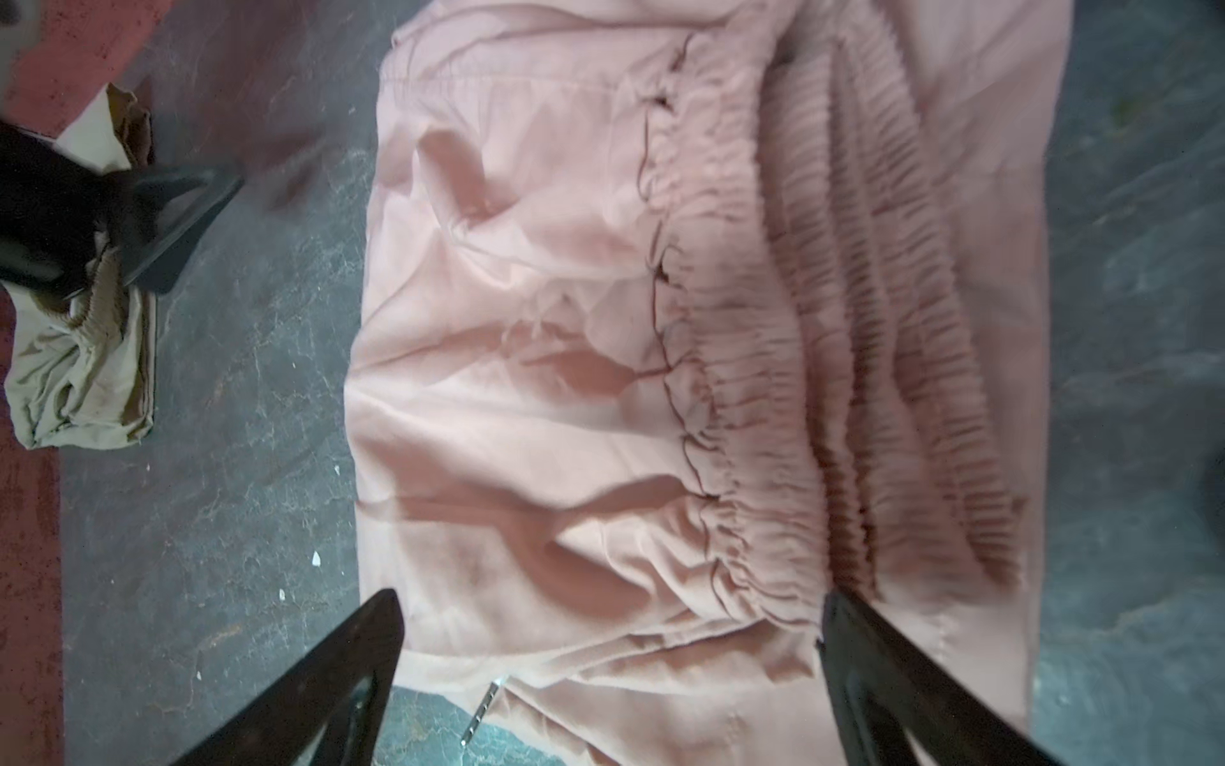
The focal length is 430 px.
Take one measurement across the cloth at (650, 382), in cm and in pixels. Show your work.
Real size ≈ 25.2 cm
Opposite edges: (346, 382), (1046, 382)
Size in the image = 1046 - 346 = 700 px
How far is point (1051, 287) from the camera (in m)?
0.123
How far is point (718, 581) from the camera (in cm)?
12.6
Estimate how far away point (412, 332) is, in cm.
19.1
